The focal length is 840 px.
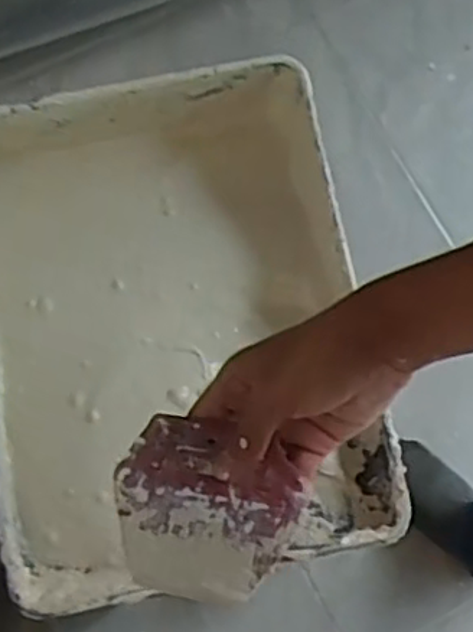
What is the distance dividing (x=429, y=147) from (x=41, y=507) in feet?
2.686

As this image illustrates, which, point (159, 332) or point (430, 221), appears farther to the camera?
point (430, 221)

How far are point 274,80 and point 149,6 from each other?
1.706 ft

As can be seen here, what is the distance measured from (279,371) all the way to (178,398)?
0.184 m

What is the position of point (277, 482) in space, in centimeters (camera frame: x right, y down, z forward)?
(2.2, 8.8, 44.1)

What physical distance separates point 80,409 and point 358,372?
23.3 cm

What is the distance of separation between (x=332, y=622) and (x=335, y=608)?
18 mm

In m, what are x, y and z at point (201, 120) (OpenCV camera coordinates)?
(-0.027, -0.148, 0.645)

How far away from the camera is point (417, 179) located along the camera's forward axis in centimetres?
116.7

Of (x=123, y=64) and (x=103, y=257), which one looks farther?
(x=123, y=64)

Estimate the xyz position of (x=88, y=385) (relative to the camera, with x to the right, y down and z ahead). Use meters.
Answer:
(-0.104, 0.049, 0.583)

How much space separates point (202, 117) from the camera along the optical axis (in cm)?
64.4

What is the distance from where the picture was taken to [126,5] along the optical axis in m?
1.016

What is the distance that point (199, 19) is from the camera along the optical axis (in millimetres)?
1137

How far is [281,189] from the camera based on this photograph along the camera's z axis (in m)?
0.651

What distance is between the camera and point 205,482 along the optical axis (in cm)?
44.1

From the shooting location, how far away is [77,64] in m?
1.137

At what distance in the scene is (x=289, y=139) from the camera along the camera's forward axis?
2.136 ft

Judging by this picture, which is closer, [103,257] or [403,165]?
[103,257]

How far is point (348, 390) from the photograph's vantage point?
42.8cm

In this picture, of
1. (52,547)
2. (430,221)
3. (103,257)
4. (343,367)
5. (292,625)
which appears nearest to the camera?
(343,367)

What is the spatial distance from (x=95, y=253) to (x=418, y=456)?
581 millimetres

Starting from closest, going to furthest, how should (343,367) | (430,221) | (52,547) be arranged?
(343,367)
(52,547)
(430,221)
